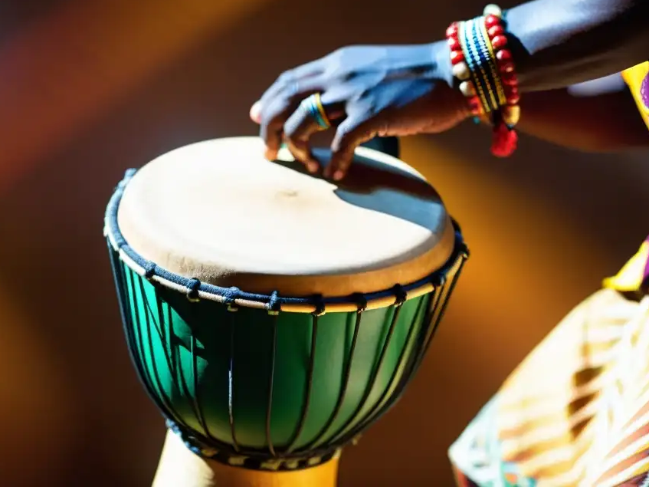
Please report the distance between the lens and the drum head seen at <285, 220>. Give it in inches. Roughly 35.7 in.
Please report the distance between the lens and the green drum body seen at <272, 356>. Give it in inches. Roughly 35.3 in.
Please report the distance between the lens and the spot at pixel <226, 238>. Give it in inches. Roughly 34.5 in.
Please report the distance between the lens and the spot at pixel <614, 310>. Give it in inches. Roughly 40.5 in.
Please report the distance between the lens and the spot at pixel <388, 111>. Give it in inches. Roughly 34.9 in.
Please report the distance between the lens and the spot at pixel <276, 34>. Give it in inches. Roughly 52.5 in.
